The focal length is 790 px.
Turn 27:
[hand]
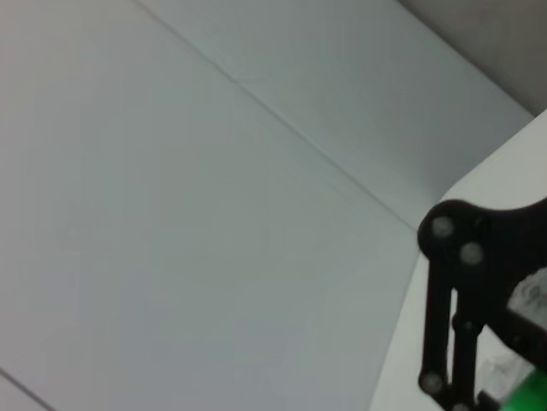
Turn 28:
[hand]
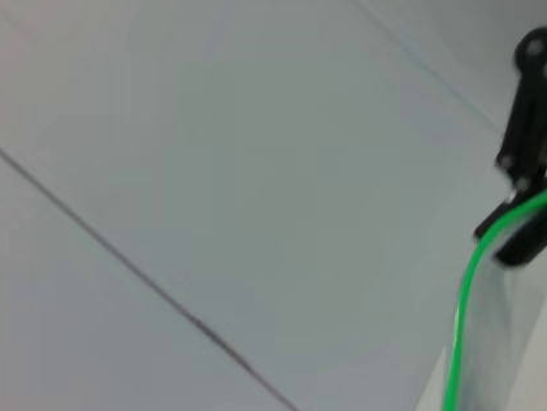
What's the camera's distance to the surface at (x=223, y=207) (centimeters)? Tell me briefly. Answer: Depth: 52.0 centimetres.
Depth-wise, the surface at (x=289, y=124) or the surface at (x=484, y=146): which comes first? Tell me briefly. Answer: The surface at (x=289, y=124), by the look of it.
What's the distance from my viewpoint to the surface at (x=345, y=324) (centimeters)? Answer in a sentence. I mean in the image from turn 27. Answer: I'd say 58.6 centimetres.
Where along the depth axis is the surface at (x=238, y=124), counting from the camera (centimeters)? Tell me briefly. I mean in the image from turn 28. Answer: Around 55.0 centimetres.
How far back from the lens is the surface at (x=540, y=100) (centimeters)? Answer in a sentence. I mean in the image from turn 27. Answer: It's 86.7 centimetres away.
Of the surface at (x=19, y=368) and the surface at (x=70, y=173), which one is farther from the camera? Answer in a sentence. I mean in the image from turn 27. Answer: The surface at (x=70, y=173) is further.
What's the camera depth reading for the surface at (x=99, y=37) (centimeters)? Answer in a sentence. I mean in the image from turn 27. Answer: It's roughly 58.6 centimetres from the lens.
